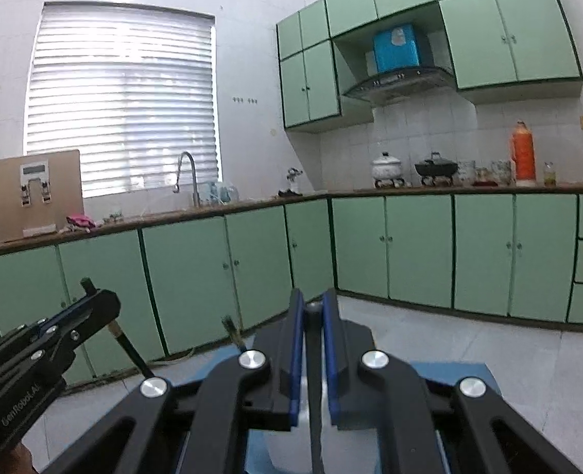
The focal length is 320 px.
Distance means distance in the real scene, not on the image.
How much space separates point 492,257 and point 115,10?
114.50 inches

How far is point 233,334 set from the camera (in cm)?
36.5

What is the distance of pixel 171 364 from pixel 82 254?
74.1cm

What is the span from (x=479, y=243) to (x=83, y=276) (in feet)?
6.598

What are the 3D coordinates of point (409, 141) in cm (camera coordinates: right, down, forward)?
(90.0, -72.8, 223.6)

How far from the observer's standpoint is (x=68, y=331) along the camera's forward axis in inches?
5.14

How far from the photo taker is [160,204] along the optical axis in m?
1.973

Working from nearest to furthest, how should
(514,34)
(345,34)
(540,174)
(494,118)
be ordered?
(514,34), (540,174), (494,118), (345,34)

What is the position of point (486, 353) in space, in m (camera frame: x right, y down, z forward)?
(0.934, 0.583, 1.247)

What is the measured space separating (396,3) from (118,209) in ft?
7.409

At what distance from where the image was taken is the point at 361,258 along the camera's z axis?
85.08 inches

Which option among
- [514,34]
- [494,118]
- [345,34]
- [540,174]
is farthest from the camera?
[345,34]

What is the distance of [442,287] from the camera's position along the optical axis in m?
1.730

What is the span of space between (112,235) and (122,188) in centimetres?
61.3

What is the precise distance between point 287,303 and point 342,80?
166.3 centimetres

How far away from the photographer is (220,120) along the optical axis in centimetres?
223.0

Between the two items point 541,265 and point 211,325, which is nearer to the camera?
point 541,265

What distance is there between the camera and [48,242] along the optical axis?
110.6 cm

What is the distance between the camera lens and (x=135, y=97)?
1778 millimetres

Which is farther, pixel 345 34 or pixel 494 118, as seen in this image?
pixel 345 34

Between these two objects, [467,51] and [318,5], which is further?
[318,5]

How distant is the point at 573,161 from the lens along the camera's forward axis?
1.344 meters

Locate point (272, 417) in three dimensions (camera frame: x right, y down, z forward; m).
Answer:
(-0.005, 0.042, 0.065)
